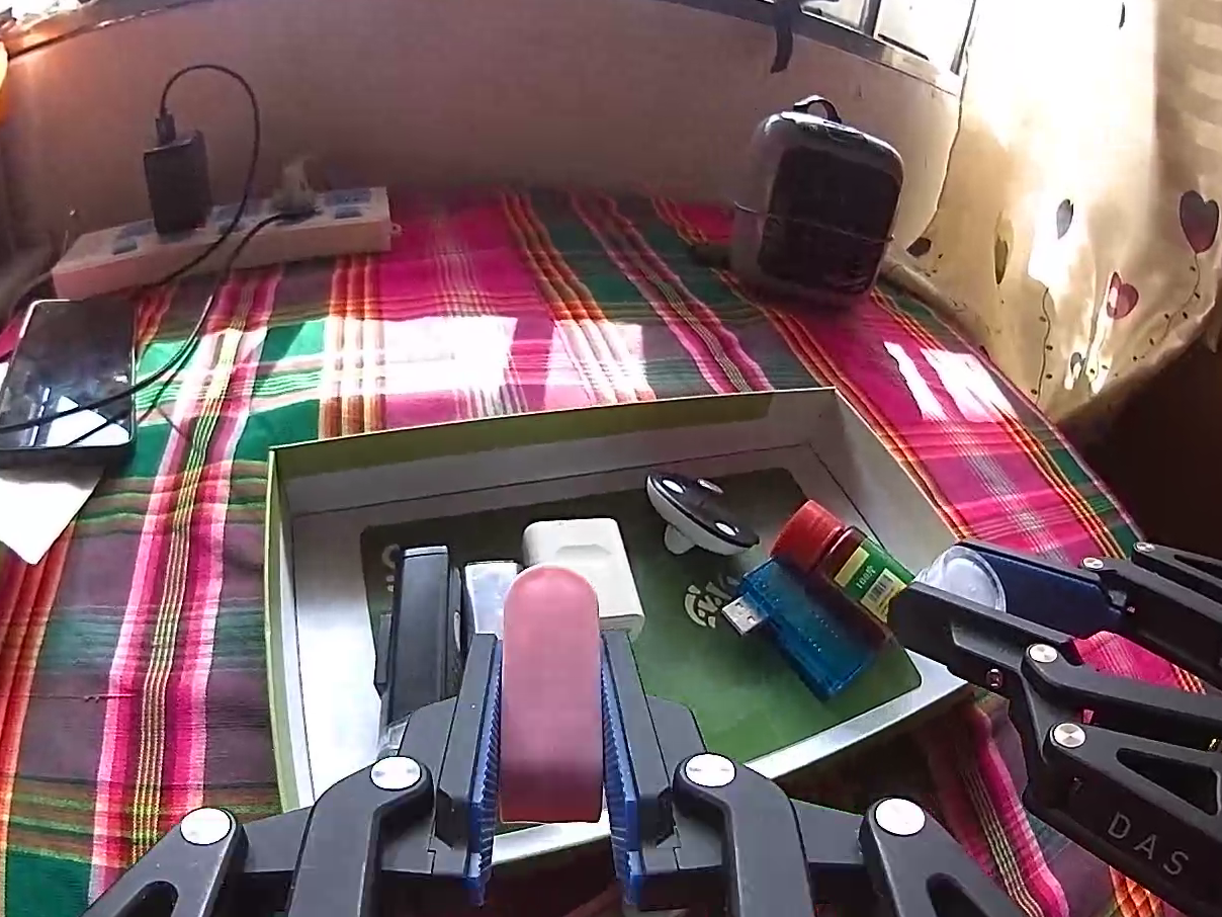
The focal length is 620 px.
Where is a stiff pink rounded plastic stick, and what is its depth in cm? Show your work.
Pixel: (551, 747)
Edges: (501, 693), (599, 693)
Size in the image = 599 − 501 = 98 px
Real size ≈ 1.7 cm
Distance = focal length × real size ÷ size in the image = 620 × 1.7 ÷ 98 = 10.8 cm
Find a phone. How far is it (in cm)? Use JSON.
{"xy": [74, 353], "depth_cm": 26.0}
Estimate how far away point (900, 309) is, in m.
0.451
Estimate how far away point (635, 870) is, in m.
0.067
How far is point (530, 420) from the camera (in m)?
0.229
